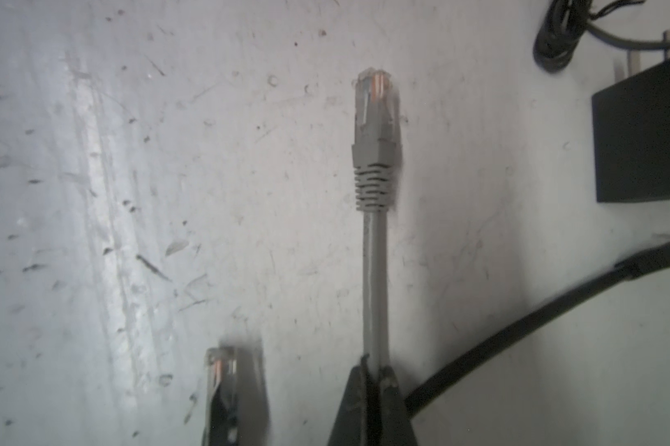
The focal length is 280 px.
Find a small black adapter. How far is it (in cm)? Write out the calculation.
Position in the image: (662, 136)
Edge pixels: (656, 65), (668, 199)
Span in pixels = √((668 − 656)² + (199 − 65)²) = 135 px
Actual span ≈ 4.9 cm
Depth = focal length × actual span / span in pixels = 280 × 4.9 / 135 = 10.2 cm
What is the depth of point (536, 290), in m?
0.120
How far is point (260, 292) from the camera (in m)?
0.091
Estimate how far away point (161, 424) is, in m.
0.083
